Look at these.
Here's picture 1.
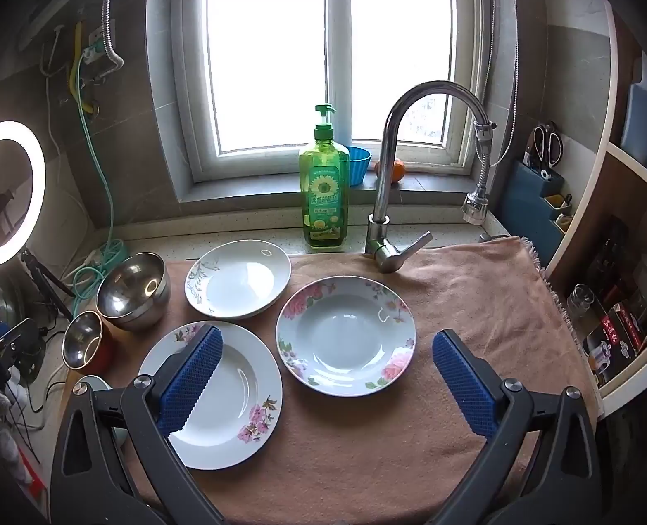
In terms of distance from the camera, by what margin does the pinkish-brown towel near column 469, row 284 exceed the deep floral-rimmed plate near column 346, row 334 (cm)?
I'd say 5.9 cm.
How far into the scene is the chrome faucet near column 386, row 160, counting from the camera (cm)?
About 34.6 cm.
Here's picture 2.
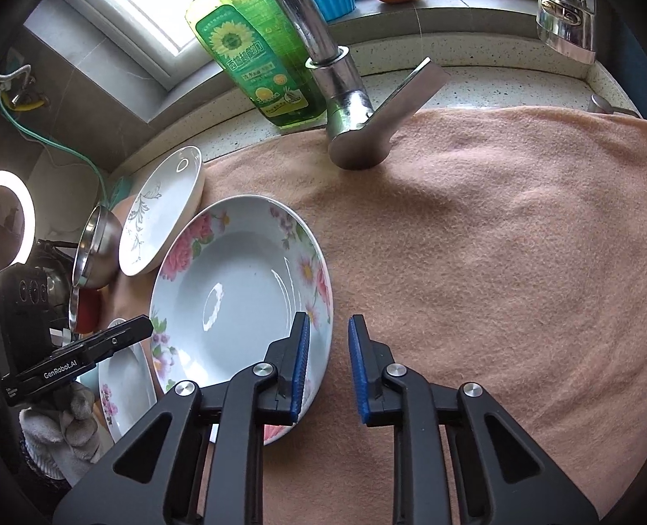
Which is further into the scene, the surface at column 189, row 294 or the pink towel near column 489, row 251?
The more distant is the surface at column 189, row 294.
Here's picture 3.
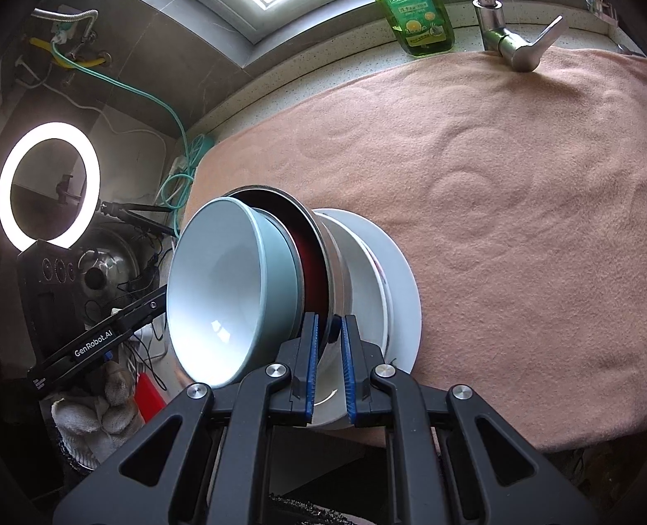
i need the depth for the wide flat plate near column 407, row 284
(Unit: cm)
The wide flat plate near column 407, row 284 sits about 17.6 cm away.
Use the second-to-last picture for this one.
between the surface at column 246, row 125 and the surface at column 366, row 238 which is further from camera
The surface at column 246, row 125 is more distant.
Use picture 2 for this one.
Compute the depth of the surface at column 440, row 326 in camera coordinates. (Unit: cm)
Approximately 12.9 cm.
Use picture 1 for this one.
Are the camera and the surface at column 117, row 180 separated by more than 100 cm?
No
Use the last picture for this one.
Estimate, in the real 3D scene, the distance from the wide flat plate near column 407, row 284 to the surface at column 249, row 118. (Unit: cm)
roughly 49.6 cm
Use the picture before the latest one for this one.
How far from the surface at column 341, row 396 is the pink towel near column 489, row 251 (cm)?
Roughly 12.4 cm.
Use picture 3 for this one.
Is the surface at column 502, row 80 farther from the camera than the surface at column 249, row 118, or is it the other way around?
The surface at column 249, row 118, I'd say.
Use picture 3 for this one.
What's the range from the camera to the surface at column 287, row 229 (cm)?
Somewhere near 13.6 cm.
